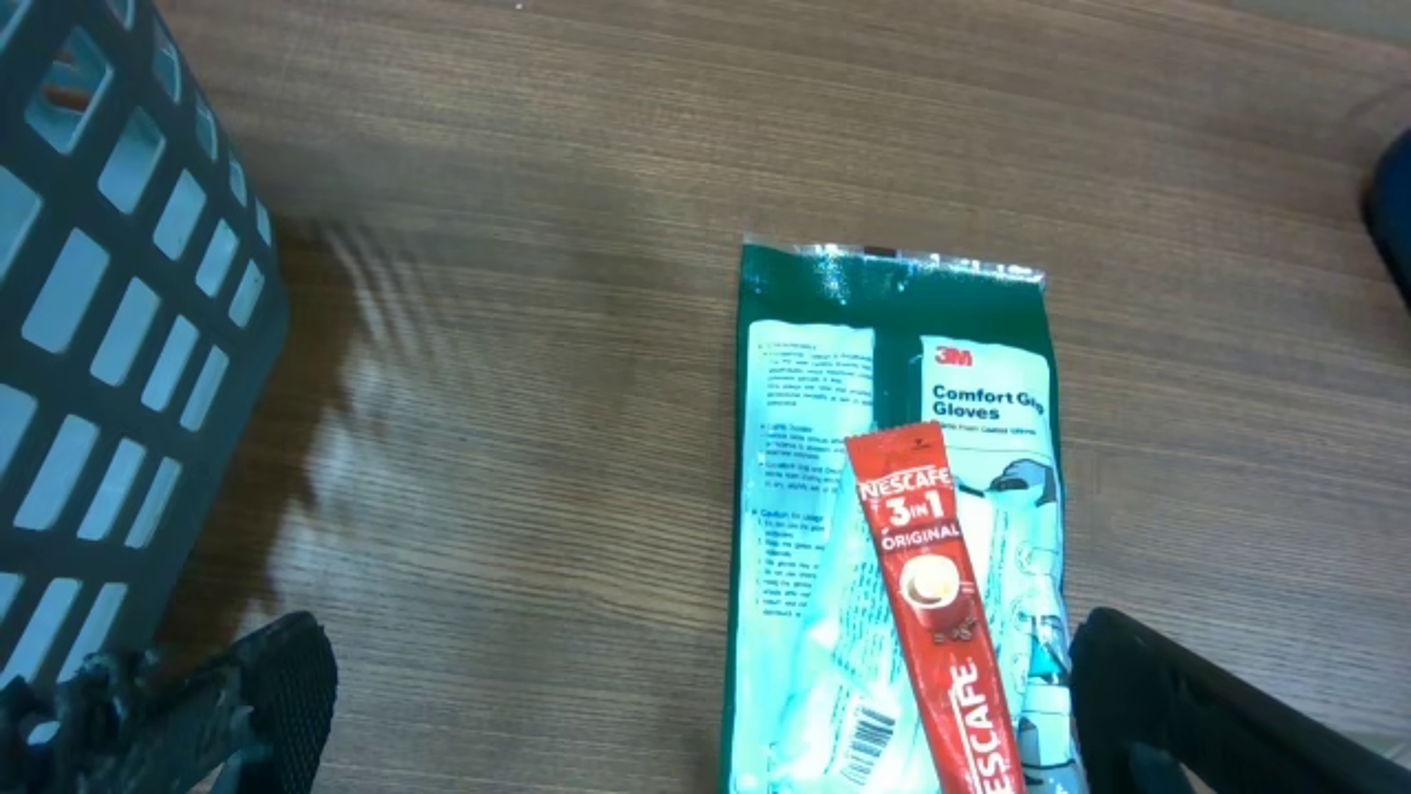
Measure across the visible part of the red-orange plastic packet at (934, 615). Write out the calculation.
Real size ≈ 2.7 cm
Endpoints: (898, 624), (981, 604)
Size in the image = sqrt((981 - 898)^2 + (624 - 604)^2) = 85 px
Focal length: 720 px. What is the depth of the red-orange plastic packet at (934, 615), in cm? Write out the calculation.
Depth = focal length * real size / size in the image = 720 * 2.7 / 85 = 22.9 cm
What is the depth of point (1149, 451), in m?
0.31
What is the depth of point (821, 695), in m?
0.23
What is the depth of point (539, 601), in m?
0.26
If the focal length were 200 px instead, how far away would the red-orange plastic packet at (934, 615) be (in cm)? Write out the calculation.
Depth = focal length * real size / size in the image = 200 * 2.7 / 85 = 6.4 cm
